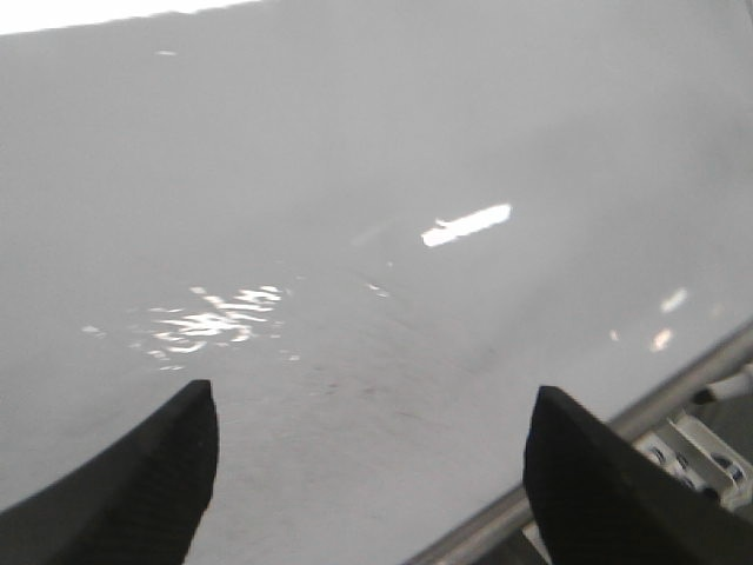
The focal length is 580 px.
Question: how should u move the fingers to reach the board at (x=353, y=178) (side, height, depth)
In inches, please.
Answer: To get to the board at (x=353, y=178): 0.3 inches to the left, 0.5 inches up and 6.8 inches forward.

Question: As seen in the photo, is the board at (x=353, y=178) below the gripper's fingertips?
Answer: No.

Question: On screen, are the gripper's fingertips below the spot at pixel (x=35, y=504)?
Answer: No.

